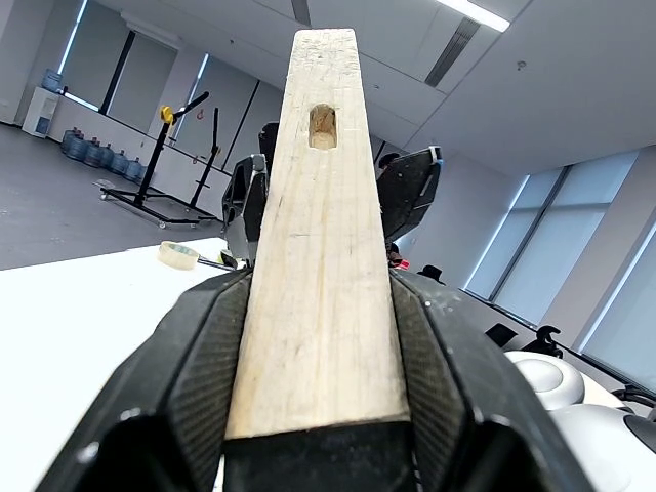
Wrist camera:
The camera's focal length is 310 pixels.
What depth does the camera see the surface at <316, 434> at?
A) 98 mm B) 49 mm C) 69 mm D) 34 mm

C

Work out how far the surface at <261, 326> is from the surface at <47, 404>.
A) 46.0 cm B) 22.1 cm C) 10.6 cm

A

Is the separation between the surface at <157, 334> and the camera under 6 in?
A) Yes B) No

A

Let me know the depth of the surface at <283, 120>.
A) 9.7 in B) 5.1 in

B

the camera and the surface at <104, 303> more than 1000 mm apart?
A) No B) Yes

A

